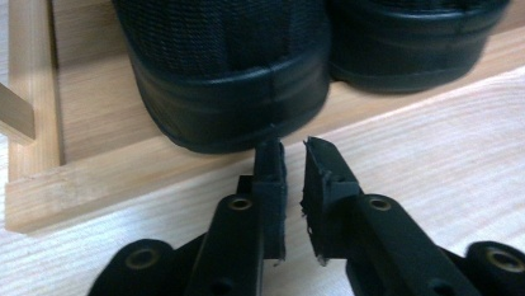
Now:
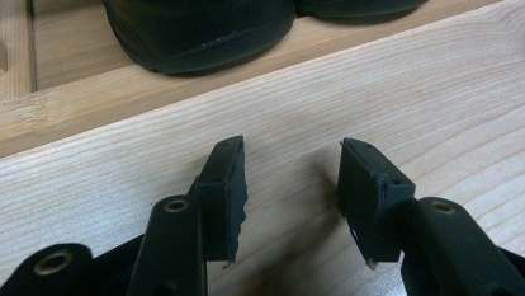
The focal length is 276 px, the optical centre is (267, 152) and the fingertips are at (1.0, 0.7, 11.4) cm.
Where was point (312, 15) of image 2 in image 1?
[346, 82]
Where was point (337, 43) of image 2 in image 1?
[369, 112]
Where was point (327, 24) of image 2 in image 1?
[360, 93]
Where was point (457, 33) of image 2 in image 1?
[492, 100]
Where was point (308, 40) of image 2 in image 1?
[341, 111]
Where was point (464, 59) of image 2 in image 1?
[499, 131]
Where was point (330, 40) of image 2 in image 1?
[362, 110]
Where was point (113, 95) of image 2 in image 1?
[144, 173]
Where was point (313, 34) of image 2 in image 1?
[346, 105]
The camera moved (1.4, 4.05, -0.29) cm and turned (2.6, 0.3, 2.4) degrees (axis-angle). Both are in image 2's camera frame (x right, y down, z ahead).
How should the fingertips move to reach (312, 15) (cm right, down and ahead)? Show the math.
In image 1: (346, 82)
Lens distortion: small
Corrected for the turn = (346, 82) rotated by (-2.6, -0.3, -2.4) degrees = (341, 92)
Parallax in y = 92 - 15 = 77 px
Pixels from centre = 92 - 152 = -60 px
Depth = (focal length × move down - pixels from centre × move ahead) / parallax = (276 × 4.05 - (-60) × (-0.29)) / 77 = (1117.8 - 17.4) / 77 = 1100.4 / 77 = 14.3 cm
Right of the camera = (x - centre x) × depth / focal length = (312 - 267) × 14.3 / 276 = 2.3 cm
Down from the camera = (y - centre y) × depth / focal length = (15 - 152) × 14.3 / 276 = -7.1 cm
From the fingertips = (right, down, depth) - fingertips = (2.3, -7.1, 14.3) - (1.0, 0.7, 11.4) = (1.3, -7.8, 2.9) cm
Would closing now pinch that exact spot? no
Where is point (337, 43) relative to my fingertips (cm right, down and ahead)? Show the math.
In image 1: (369, 112)
Lens distortion: small
Corrected for the turn = (369, 112) rotated by (-2.6, -0.3, -2.4) degrees = (365, 121)
Parallax in y = 121 - 43 = 78 px
Pixels from centre = 121 - 152 = -31 px
Depth = (focal length × move down - pixels from centre × move ahead) / parallax = (276 × 4.05 - (-31) × (-0.29)) / 78 = (1117.8 - 8.99) / 78 = 1108.81 / 78 = 14.2 cm
Right of the camera = (x - centre x) × depth / focal length = (337 - 267) × 14.2 / 276 = 3.6 cm
Down from the camera = (y - centre y) × depth / focal length = (43 - 152) × 14.2 / 276 = -5.6 cm
From the fingertips = (right, down, depth) - fingertips = (3.6, -5.6, 14.2) - (1.0, 0.7, 11.4) = (2.6, -6.3, 2.8) cm
Would closing now pinch that exact spot? no
